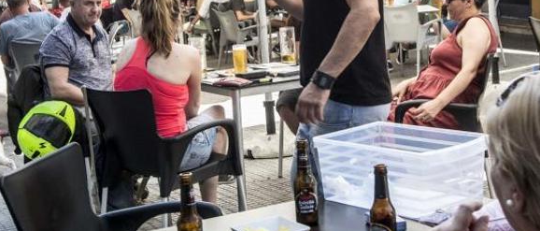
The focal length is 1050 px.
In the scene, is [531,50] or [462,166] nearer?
[462,166]

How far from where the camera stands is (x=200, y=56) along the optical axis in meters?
5.95

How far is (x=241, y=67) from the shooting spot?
21.0 feet

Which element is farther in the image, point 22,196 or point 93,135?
point 93,135

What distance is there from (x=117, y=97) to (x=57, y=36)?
1.59m

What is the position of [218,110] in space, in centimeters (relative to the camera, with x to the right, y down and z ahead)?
(-30, -3, 597)

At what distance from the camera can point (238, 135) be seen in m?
5.30

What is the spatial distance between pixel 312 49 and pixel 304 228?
1598 millimetres

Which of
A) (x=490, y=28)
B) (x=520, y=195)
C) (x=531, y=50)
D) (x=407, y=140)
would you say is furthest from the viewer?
(x=531, y=50)

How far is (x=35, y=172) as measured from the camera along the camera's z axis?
3.36 m

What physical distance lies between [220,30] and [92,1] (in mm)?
7639

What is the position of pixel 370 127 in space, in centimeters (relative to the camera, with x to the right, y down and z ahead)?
(37, 4, 386)

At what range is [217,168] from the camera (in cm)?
524

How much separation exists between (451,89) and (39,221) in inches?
112

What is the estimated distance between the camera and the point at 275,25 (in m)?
13.9

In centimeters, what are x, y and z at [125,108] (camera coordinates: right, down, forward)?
(-70, -3, 507)

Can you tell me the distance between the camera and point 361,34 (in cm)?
408

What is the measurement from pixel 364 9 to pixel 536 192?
7.57 feet

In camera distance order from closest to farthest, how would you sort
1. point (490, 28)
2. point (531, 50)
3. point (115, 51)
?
point (490, 28)
point (115, 51)
point (531, 50)

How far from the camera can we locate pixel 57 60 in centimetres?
646

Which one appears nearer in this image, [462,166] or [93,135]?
[462,166]

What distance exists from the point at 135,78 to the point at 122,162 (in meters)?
0.51

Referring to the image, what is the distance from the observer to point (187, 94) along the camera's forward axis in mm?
5613
